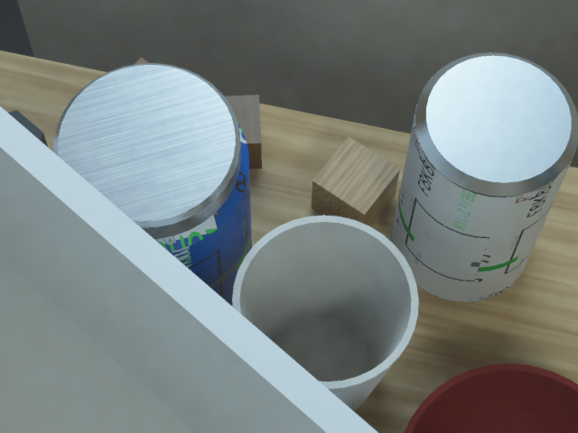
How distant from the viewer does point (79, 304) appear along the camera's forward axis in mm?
581

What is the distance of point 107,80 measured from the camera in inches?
21.29

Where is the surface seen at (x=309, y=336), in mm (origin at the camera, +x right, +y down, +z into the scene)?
(9, 56, 622)

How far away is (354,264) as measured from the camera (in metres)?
0.58

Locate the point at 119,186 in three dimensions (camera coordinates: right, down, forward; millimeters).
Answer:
(-65, -12, 521)

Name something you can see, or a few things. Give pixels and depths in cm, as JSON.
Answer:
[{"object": "jar", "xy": [166, 163], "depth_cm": 52.5}, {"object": "can", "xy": [481, 173], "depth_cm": 52.7}]

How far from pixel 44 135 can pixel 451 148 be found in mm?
232

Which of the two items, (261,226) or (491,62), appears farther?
(261,226)

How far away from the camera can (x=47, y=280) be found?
59.6 centimetres

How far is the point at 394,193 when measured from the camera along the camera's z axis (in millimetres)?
652

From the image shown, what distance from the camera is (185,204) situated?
0.52 metres

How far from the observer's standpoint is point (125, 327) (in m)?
0.55

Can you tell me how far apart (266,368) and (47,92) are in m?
0.29

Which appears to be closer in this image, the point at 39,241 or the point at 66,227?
the point at 66,227

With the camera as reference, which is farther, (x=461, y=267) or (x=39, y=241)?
(x=461, y=267)

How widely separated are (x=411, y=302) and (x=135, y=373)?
0.14 m

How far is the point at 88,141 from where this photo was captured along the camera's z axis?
1.736 feet

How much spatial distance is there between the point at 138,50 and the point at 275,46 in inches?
5.76
